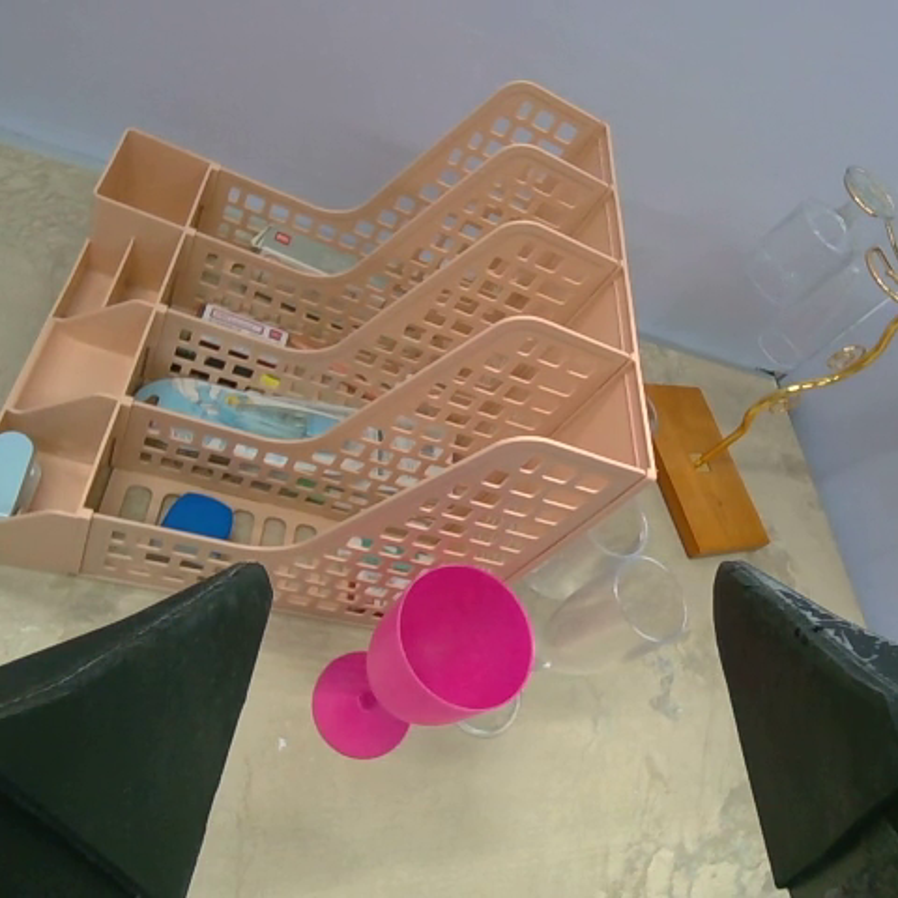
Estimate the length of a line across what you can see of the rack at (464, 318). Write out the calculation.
True span ≈ 39.4 cm
Edge pixels: (6, 406), (633, 330)
Apparent span = √((633 − 6)² + (406 − 330)²) = 632 px
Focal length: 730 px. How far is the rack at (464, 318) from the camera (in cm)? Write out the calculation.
Distance from the camera = focal length × true span ÷ apparent span = 730 × 39.4 ÷ 632 = 45.5 cm
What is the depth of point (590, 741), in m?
0.601
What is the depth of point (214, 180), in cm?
58.3
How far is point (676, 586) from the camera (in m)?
0.440
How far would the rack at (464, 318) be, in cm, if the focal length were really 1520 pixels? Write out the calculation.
Distance from the camera = focal length × true span ÷ apparent span = 1520 × 39.4 ÷ 632 = 94.8 cm
